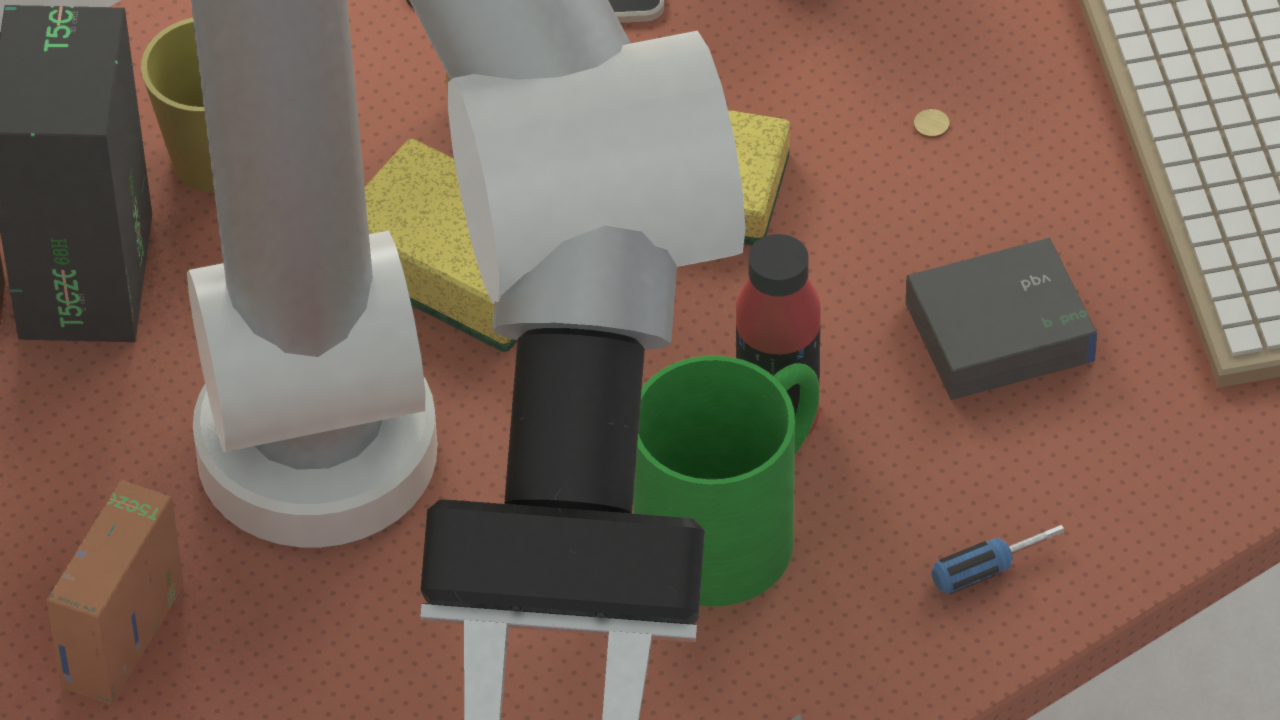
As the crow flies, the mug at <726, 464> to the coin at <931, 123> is 0.3 m.
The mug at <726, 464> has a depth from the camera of 2.8 m.
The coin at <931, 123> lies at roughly 2.9 m from the camera.
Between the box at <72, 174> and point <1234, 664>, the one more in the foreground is the box at <72, 174>.
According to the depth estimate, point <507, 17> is 2.2 m from the camera.
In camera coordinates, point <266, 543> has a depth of 2.7 m.
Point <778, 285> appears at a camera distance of 2.7 m.
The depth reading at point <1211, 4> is 2.9 m.
